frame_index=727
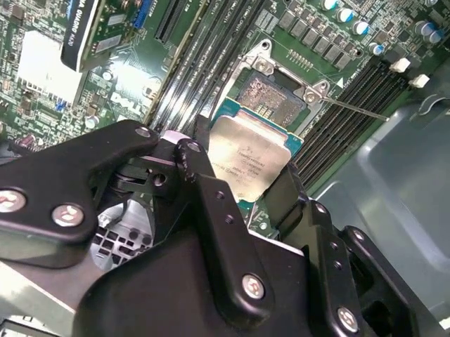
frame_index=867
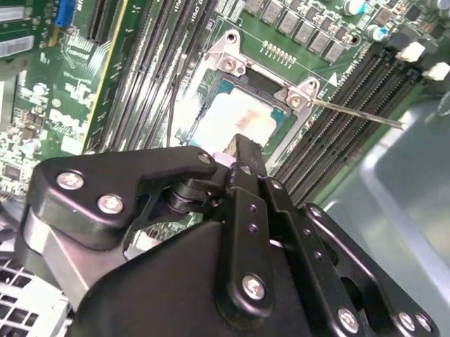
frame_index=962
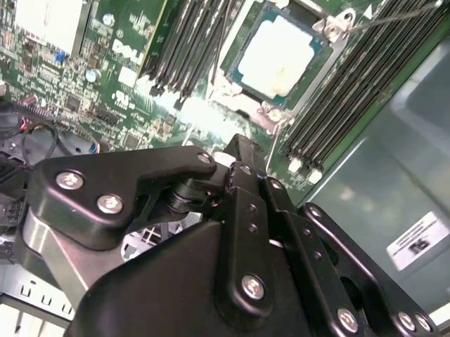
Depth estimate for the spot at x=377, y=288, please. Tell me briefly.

The scene depth at the spot at x=377, y=288 is 0.090 m.

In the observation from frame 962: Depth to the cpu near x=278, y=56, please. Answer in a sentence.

The cpu near x=278, y=56 has a depth from the camera of 0.198 m.

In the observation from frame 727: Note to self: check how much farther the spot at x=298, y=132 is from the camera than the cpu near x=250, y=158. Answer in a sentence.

The spot at x=298, y=132 is more remote from the camera than the cpu near x=250, y=158 by 0.099 m.

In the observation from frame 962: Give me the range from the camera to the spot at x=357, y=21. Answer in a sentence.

The distance from the camera to the spot at x=357, y=21 is 0.189 m.

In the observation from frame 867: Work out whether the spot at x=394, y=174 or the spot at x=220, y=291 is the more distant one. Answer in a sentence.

Of the spot at x=394, y=174 and the spot at x=220, y=291, the more distant from the viewpoint is the spot at x=394, y=174.

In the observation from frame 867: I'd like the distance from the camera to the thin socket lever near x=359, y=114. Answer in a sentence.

The range from the camera to the thin socket lever near x=359, y=114 is 0.176 m.

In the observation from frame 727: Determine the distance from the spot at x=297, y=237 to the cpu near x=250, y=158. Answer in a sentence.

The straight-line distance between the spot at x=297, y=237 and the cpu near x=250, y=158 is 0.048 m.

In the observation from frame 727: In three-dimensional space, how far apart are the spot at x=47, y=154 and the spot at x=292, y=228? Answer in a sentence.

The distance from the spot at x=47, y=154 to the spot at x=292, y=228 is 0.093 m.

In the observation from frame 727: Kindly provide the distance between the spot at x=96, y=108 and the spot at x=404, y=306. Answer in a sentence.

The distance from the spot at x=96, y=108 to the spot at x=404, y=306 is 0.242 m.

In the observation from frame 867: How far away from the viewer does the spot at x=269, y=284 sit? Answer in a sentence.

Judging by eye, the spot at x=269, y=284 is 0.065 m from the camera.

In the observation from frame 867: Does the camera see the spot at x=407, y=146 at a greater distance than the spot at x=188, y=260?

Yes.

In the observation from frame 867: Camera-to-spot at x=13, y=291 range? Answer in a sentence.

In camera coordinates, the spot at x=13, y=291 has a depth of 0.233 m.

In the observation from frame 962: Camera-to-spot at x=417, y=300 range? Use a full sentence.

The camera's distance to the spot at x=417, y=300 comes out to 0.118 m.

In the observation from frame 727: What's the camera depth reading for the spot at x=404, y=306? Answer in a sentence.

Judging by eye, the spot at x=404, y=306 is 0.085 m from the camera.

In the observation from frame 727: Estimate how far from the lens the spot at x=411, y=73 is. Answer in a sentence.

The spot at x=411, y=73 lies at roughly 0.196 m from the camera.

